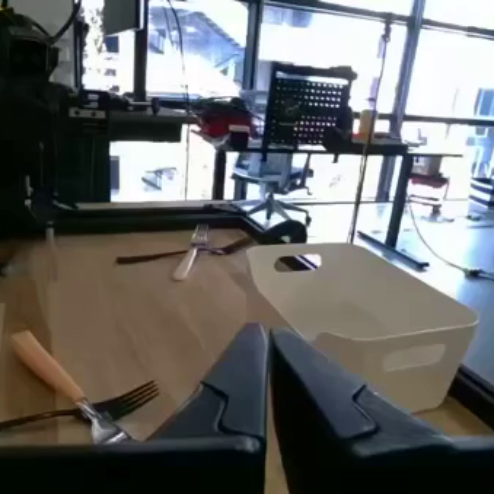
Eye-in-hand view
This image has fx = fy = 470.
Q: So is the white tray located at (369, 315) left of the fingers, or right of them? Answer in JSON.
A: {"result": "right"}
Q: Does the TCP fall short of the white tray after 0.6 m along its heading? Answer in JSON.
A: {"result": false}
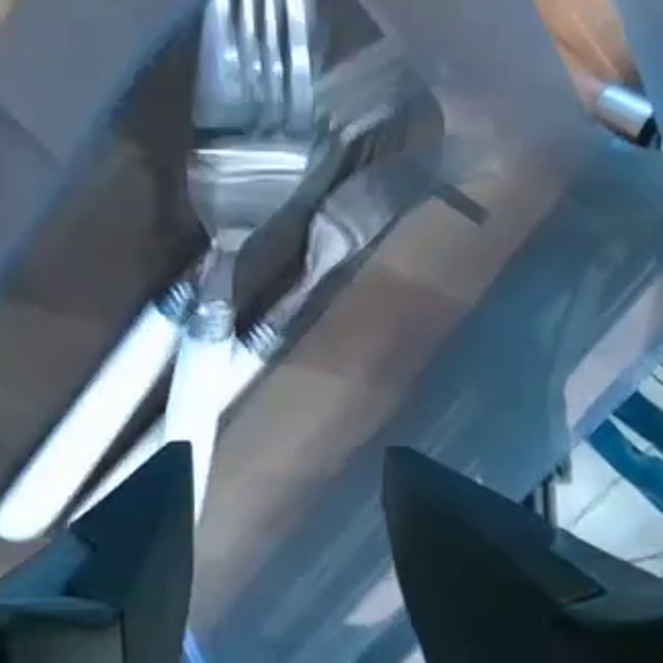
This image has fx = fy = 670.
Q: So is the white-handled forks located at (121, 406) left of the fingers, or right of them? Answer in JSON.
A: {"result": "left"}
Q: Does the TCP fall short of the white-handled forks located at (121, 406) after 0.1 m along its heading? Answer in JSON.
A: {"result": false}
